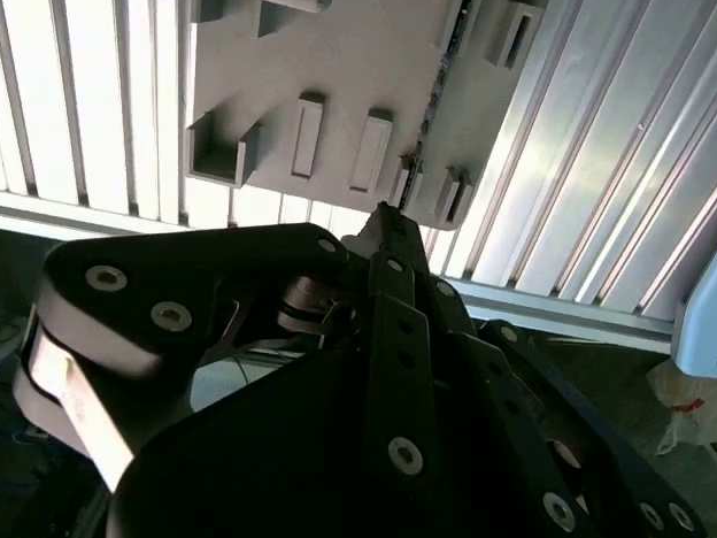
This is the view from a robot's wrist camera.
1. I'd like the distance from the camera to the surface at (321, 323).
approx. 11.4 cm
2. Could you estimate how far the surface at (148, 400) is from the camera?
approx. 7.4 cm
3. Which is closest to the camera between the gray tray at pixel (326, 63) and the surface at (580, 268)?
the gray tray at pixel (326, 63)
